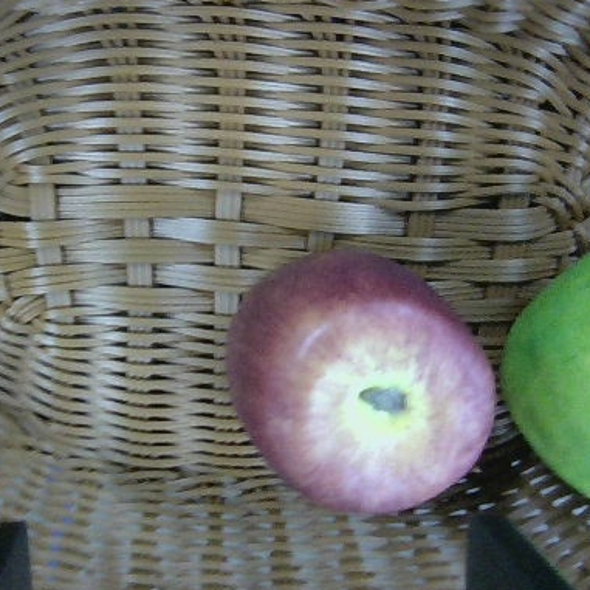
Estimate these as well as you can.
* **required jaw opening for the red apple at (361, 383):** 6.2 centimetres.
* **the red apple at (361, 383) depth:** 18.1 centimetres.
